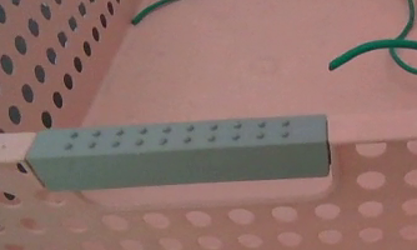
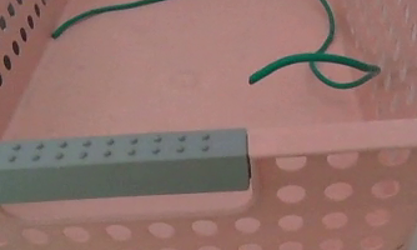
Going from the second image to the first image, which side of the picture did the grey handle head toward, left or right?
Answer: Right.
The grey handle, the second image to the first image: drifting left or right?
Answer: Right.
